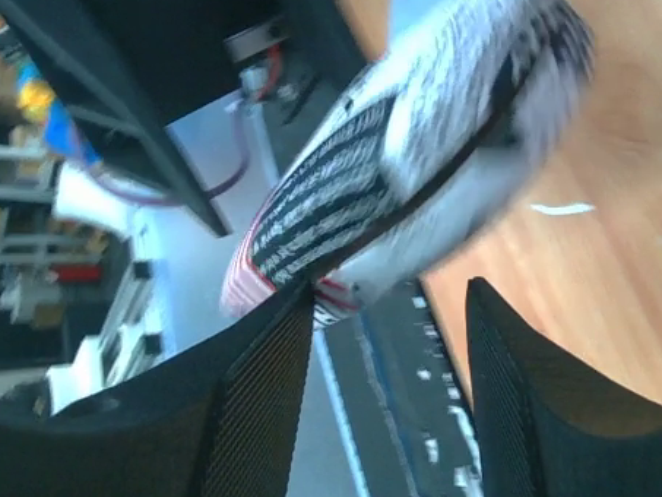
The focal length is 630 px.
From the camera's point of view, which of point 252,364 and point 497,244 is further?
point 497,244

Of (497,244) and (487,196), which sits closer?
(487,196)

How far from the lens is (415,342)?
1.275 ft

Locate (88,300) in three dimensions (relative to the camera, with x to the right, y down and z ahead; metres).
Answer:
(-1.591, 0.335, 4.456)

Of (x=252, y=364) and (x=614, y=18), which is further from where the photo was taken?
(x=614, y=18)

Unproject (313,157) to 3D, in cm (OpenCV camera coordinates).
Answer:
(-0.4, -2.1, 14.8)

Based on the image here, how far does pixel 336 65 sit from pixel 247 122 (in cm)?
41.1

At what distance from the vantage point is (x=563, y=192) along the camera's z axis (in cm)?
28.6

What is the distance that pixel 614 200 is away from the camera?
26.1cm

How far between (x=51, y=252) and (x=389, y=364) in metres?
4.575

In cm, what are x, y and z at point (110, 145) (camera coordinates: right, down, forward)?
(-7.4, -3.6, 22.4)

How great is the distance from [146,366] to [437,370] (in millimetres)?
579

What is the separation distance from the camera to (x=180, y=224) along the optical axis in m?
0.800

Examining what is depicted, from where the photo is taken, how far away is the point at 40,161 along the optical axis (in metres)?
4.439

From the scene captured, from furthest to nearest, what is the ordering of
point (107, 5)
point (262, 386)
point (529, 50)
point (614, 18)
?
1. point (614, 18)
2. point (107, 5)
3. point (529, 50)
4. point (262, 386)

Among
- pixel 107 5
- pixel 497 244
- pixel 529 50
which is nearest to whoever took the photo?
pixel 529 50

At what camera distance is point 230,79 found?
0.242 m

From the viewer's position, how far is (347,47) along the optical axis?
19.1 cm

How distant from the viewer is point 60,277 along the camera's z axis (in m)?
4.578

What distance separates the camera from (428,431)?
378 millimetres

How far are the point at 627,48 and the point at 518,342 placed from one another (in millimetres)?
209

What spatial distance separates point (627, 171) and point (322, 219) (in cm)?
17.4

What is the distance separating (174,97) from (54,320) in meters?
4.664
